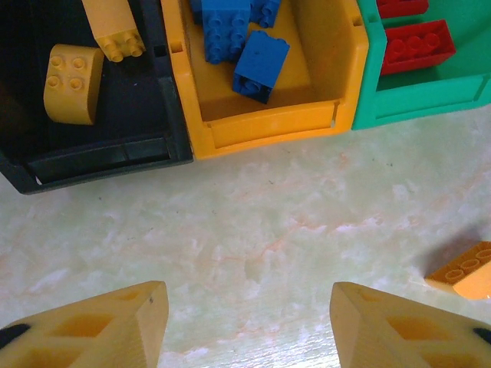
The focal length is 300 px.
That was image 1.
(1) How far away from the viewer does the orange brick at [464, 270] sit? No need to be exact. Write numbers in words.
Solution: twenty-three centimetres
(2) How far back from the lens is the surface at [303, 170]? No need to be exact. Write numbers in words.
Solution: twenty-five centimetres
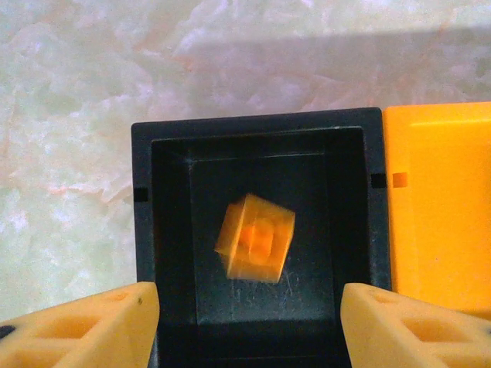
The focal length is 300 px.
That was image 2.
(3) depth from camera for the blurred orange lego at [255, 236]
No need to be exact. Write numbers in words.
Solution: eighteen centimetres
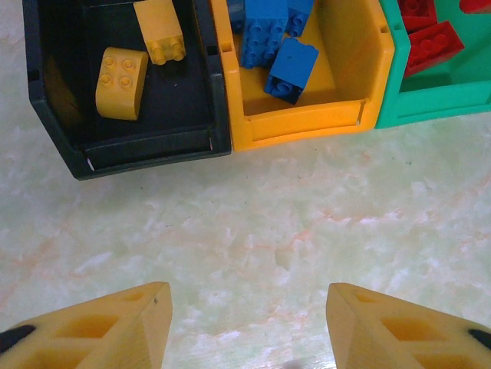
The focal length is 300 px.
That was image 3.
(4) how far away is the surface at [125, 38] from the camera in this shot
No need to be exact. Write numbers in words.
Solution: twenty-eight centimetres
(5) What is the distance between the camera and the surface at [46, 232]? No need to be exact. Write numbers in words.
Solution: twenty-four centimetres
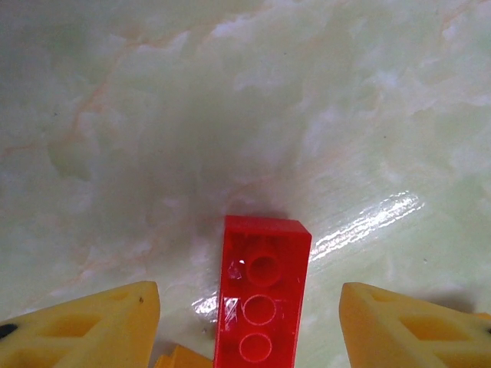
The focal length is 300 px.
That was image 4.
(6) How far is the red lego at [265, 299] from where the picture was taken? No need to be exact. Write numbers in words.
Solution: twelve centimetres
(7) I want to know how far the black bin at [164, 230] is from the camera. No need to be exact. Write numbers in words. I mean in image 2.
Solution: sixteen centimetres
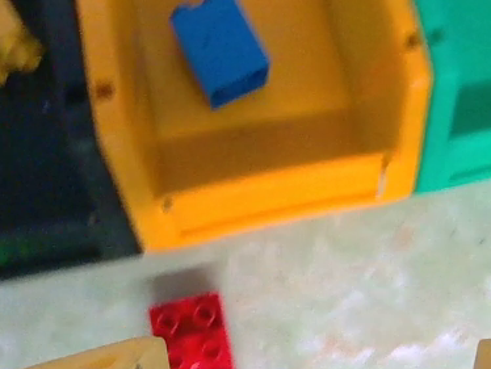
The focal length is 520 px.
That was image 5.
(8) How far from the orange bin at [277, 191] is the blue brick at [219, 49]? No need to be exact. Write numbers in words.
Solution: seven centimetres
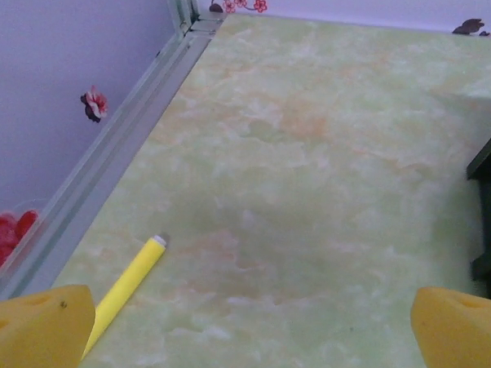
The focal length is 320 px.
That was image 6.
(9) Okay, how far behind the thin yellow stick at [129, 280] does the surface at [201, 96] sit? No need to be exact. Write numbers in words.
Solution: thirteen centimetres
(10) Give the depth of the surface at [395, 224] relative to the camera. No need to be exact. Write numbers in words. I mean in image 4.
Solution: fourteen centimetres
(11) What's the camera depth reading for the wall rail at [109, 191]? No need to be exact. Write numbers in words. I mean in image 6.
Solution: thirty-one centimetres
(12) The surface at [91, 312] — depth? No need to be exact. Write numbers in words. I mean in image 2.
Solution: seven centimetres
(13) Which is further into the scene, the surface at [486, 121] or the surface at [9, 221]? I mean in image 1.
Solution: the surface at [486, 121]
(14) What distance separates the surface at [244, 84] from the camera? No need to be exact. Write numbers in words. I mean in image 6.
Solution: thirty-seven centimetres
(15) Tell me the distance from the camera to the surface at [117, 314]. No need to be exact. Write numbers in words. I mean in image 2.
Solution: seven centimetres
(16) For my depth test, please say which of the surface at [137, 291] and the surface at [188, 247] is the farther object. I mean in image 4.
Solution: the surface at [188, 247]
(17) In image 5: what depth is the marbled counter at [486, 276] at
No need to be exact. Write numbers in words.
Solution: twenty-six centimetres
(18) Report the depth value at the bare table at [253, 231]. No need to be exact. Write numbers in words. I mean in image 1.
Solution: twenty-four centimetres
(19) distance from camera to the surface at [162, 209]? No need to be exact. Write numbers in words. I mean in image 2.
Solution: sixteen centimetres
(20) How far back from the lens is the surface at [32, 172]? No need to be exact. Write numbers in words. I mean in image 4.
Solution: twelve centimetres
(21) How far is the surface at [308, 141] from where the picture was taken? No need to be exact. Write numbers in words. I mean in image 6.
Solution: thirty-one centimetres
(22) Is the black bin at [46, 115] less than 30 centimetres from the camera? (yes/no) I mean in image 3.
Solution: yes
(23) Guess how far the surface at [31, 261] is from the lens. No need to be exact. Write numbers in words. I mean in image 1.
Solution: twenty-three centimetres
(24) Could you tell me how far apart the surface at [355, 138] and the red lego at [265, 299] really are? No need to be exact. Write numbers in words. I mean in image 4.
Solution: eight centimetres
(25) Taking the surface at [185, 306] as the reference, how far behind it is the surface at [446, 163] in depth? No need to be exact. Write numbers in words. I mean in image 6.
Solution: five centimetres
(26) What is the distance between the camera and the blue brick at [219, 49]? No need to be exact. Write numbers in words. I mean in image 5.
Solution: twenty-three centimetres
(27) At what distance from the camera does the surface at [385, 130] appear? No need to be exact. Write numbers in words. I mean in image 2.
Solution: fourteen centimetres
